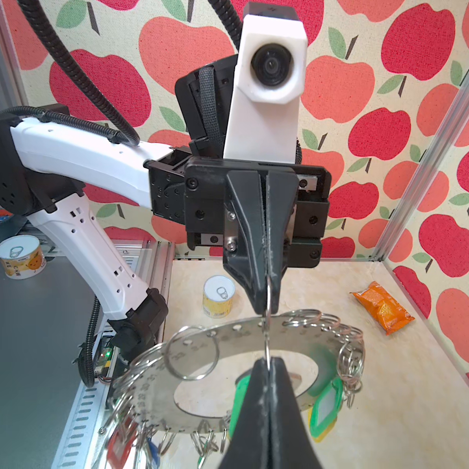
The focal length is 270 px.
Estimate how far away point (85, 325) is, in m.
0.561
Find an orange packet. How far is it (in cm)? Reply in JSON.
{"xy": [383, 307], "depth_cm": 70.9}
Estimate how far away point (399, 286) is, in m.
0.877
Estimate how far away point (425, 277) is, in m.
0.812
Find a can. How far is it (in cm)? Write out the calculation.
Location: (18, 251)
Edges: (14, 236), (27, 277)
Size in the image = √((27 − 14)² + (277 − 236)²) = 43 px
Physical size ≈ 9.5 cm
Depth = focal length × physical size / size in the image = 270 × 9.5 / 43 = 59.7 cm
